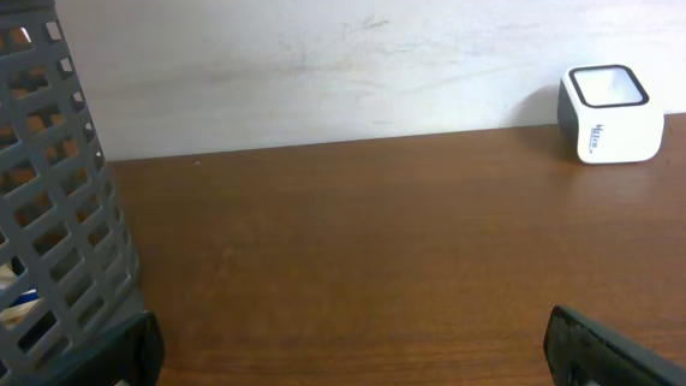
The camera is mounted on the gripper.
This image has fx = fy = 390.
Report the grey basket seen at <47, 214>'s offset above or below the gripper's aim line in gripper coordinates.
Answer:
For the arm to point straight at the grey basket seen at <47, 214>, its up/down shift in the gripper's own frame is 0.049 metres down.
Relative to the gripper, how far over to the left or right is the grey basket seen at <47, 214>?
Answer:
Roughly 0.197 metres left for the grey basket seen at <47, 214>.
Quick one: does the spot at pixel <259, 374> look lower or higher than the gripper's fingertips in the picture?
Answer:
The spot at pixel <259, 374> is lower in the picture.
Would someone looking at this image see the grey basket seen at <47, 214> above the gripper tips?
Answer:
Yes.
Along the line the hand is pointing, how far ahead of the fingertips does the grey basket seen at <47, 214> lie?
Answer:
Still 0.143 metres.
